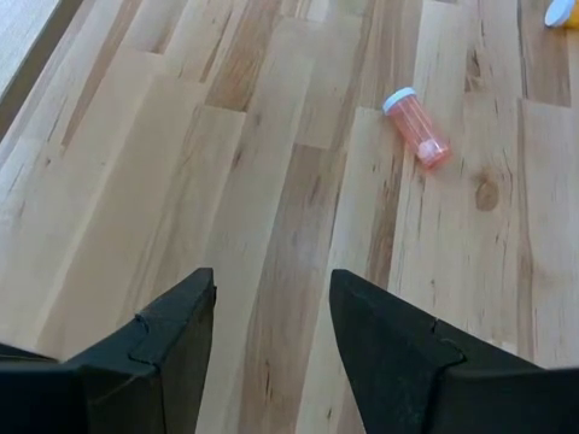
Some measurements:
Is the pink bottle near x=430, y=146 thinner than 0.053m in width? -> Yes
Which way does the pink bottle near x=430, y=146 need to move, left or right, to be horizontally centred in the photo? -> Left
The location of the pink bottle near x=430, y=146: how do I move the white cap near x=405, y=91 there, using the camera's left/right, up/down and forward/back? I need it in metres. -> 0.017m right, 0.044m down, 0.003m back
